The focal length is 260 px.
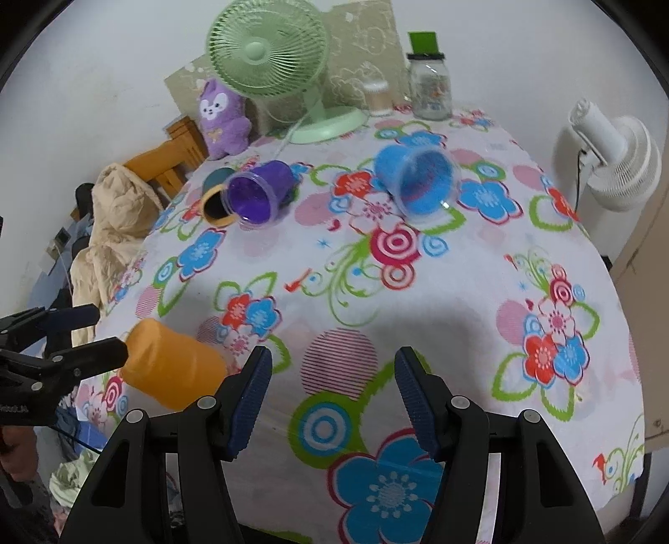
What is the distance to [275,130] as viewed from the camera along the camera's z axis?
564 mm

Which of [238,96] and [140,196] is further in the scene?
[140,196]

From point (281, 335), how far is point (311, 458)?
0.343 feet

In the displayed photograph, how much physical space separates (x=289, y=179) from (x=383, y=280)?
0.191m

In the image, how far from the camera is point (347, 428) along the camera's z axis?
15.6 cm

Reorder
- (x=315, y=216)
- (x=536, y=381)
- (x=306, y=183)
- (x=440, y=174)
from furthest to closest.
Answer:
(x=306, y=183)
(x=315, y=216)
(x=440, y=174)
(x=536, y=381)

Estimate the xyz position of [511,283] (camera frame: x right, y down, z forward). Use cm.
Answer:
(15.1, -0.2, 18.0)

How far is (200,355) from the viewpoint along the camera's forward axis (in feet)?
0.563

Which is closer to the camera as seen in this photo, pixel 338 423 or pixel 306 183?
pixel 338 423

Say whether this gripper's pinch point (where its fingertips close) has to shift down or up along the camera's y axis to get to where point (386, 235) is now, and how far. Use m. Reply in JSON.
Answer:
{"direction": "up", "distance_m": 0.086}

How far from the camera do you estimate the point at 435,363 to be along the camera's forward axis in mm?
166

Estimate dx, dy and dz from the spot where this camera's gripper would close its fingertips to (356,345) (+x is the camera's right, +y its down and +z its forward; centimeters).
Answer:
(1.7, 0.8, 6.2)

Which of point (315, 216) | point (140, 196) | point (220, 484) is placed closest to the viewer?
point (220, 484)

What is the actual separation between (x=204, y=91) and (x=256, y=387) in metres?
0.682

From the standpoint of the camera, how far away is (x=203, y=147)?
59.1 cm

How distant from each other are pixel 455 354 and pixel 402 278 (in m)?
0.078

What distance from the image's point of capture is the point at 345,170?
0.341m

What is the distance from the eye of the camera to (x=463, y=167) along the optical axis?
0.934 ft

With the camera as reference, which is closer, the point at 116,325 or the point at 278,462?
the point at 278,462

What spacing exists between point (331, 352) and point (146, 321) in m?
0.142

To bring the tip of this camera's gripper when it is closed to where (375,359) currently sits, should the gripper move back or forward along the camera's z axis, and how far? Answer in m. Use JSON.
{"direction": "forward", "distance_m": 0.051}

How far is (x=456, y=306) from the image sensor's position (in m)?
0.185

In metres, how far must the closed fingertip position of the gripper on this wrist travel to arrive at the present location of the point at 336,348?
0.065

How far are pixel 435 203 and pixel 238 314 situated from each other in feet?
0.756

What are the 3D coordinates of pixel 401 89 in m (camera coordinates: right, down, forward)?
(0.159, -0.454, 0.452)

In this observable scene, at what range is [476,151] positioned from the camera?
0.304 meters

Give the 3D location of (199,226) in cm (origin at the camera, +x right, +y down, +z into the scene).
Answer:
(-21.5, -9.7, 36.9)
